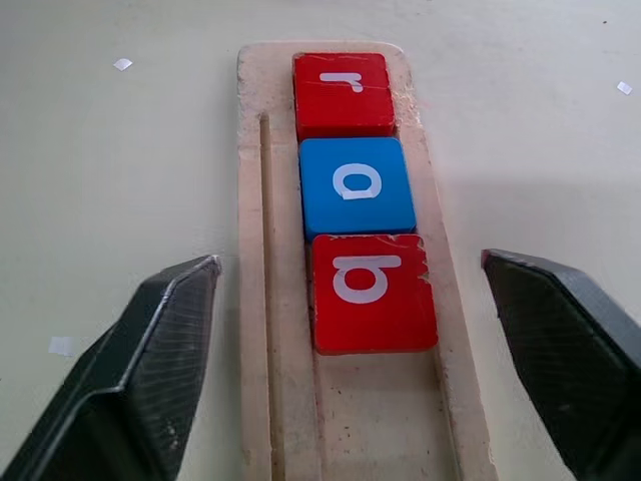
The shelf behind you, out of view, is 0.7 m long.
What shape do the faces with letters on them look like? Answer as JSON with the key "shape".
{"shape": "square"}
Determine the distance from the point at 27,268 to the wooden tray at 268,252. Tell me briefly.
Just about 6.8 centimeters.
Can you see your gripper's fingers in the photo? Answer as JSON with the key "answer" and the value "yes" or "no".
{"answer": "yes"}
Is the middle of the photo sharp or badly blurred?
Fairly sharp
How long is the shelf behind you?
The shelf behind me is 0.7 m long.
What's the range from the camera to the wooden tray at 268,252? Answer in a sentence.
The camera is 11.2 centimeters from the wooden tray at 268,252.
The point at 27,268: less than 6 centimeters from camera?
no
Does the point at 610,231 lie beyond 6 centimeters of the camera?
yes
